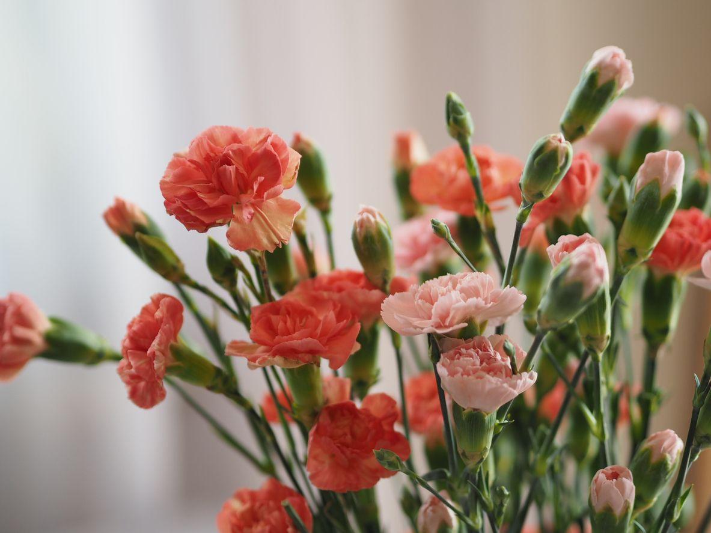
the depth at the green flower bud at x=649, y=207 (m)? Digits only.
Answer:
0.320
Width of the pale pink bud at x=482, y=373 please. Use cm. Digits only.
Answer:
2.8
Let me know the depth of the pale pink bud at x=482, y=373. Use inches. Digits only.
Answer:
11.2
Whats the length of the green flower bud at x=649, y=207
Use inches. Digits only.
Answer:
1.6
